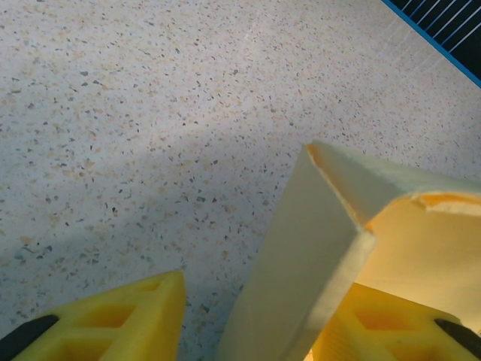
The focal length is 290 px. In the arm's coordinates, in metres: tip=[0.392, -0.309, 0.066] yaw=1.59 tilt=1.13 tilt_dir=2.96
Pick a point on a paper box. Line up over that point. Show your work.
Paper box: at (368, 198)
Where the gripper would land: (244, 287)
Error right in the image ≈ 0.003 m
Error up in the image ≈ 0.002 m
Image right, in the arm's axes = (cos(yaw), sin(yaw)) = (cos(1.59), sin(1.59)) = (-0.019, 1.000)
Image up, in the arm's axes = (-sin(yaw), cos(yaw)) = (-1.000, -0.019)
Move = error right · image right + error up · image up = 0.003 · (-0.019, 1.000) + 0.002 · (-1.000, -0.019) = (-0.002, 0.003) m
Goal = tip + move = (0.392, -0.309) + (-0.002, 0.003) = (0.390, -0.306) m
Distance to move = √((-0.002)² + 0.003²) = 0.004 m
Lined up to begin with (within 0.02 m)? 0.004 < 0.02, so yes
